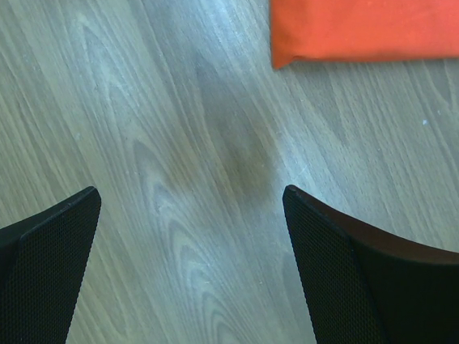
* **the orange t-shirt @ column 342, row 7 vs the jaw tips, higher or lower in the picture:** higher
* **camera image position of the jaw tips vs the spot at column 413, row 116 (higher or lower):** lower
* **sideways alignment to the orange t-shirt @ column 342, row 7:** right: 9.6 cm
